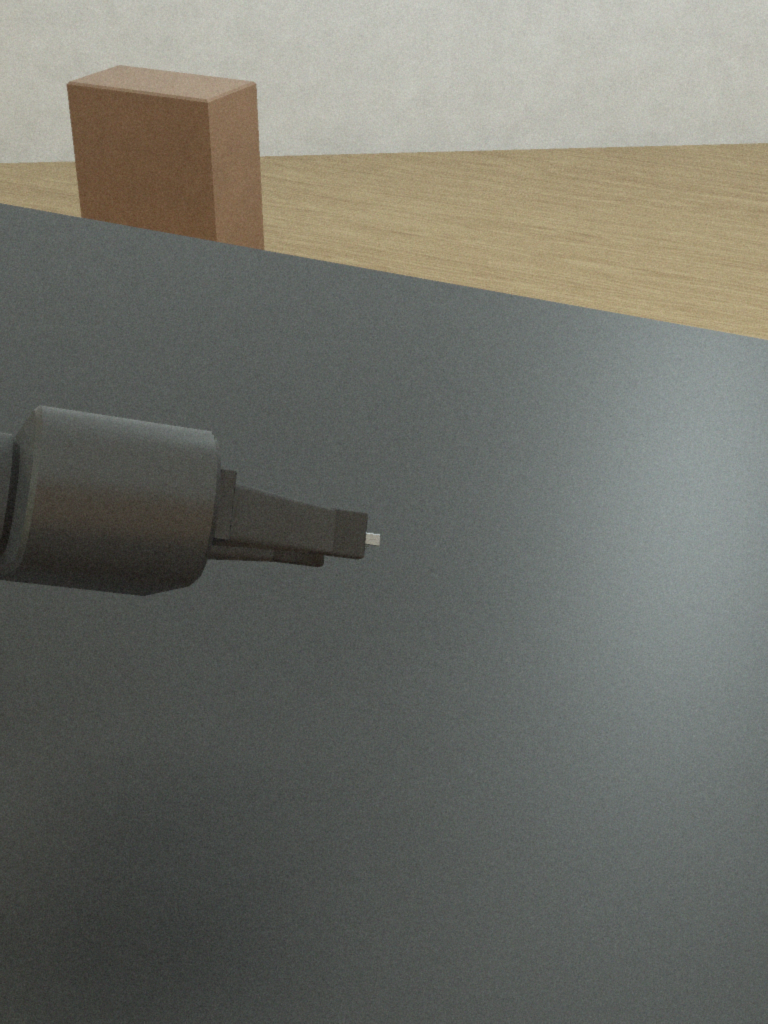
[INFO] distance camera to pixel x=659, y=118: 3.8 m
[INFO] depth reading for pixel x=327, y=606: 0.7 m
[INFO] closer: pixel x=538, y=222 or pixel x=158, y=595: Pixel x=158, y=595
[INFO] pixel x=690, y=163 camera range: 3.7 m
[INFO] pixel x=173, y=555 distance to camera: 0.5 m
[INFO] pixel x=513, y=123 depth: 3.8 m
